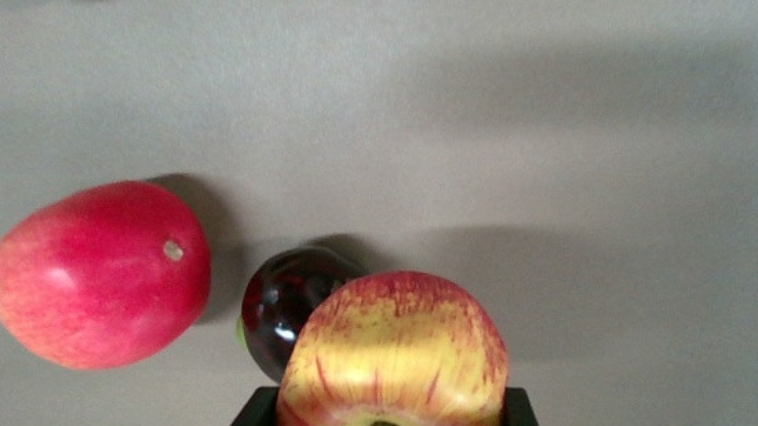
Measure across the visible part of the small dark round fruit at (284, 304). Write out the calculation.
Real size ≈ 5.0 cm
Opposite edges: (248, 350), (328, 250)
Size in the image = √((328 − 248)² + (350 − 250)²) = 128 px
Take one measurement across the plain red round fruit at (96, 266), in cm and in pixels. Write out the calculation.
Real size ≈ 6.8 cm
Opposite edges: (65, 199), (140, 359)
Size in the image = √((140 − 65)² + (359 − 199)²) = 177 px
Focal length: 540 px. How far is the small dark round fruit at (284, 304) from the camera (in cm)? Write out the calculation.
Depth = focal length × real size / size in the image = 540 × 5.0 / 128 = 21.1 cm
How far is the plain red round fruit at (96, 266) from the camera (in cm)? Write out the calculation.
Depth = focal length × real size / size in the image = 540 × 6.8 / 177 = 20.7 cm
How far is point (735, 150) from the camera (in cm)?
22.3
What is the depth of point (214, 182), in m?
0.245
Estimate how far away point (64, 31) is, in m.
0.232
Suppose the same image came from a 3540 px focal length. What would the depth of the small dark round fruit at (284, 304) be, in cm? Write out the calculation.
Depth = focal length × real size / size in the image = 3540 × 5.0 / 128 = 138.3 cm
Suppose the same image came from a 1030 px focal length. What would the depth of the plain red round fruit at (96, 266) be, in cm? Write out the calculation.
Depth = focal length × real size / size in the image = 1030 × 6.8 / 177 = 39.6 cm
